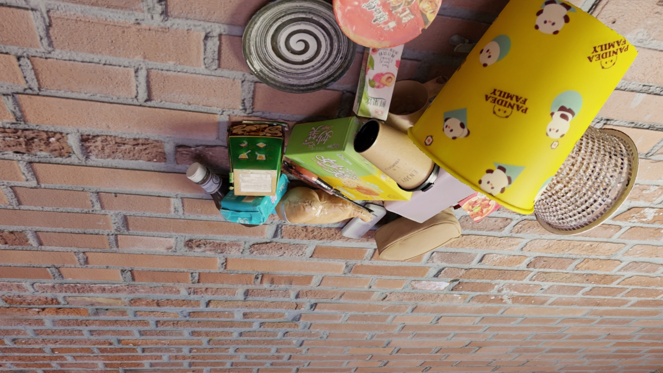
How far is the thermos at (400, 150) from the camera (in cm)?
79.0
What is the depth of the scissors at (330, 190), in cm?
93.1
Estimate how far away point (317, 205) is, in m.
0.99
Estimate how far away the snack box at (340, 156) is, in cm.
89.5
